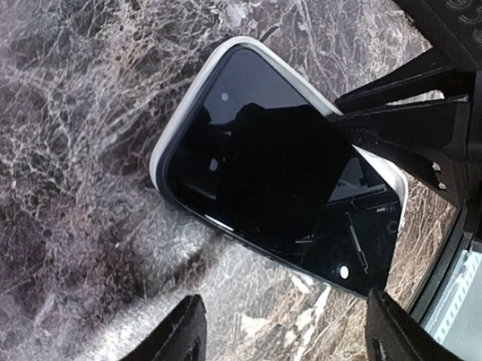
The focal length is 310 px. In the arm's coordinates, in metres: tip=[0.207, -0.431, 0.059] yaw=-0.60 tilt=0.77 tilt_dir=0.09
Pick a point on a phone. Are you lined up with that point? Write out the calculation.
Phone: at (249, 155)
Where the gripper would land, going straight down: (226, 272)
Gap right in the image ≈ 0.004 m
Gap up in the image ≈ 0.052 m
Image right, in the arm's axes = (cos(yaw), sin(yaw)) = (cos(-0.60), sin(-0.60)) = (0.825, -0.565)
Image up, in the arm's axes = (-sin(yaw), cos(yaw)) = (0.565, 0.825)
Move = gap right * image right + gap up * image up = 0.004 * (0.825, -0.565) + 0.052 * (0.565, 0.825) = (0.033, 0.041) m
Goal = tip + move = (0.207, -0.431) + (0.033, 0.041) = (0.240, -0.390) m
Distance to move = sqrt(0.033^2 + 0.041^2) = 0.053 m
Lined up (within 0.02 m)? 0.053 >= 0.02, so no
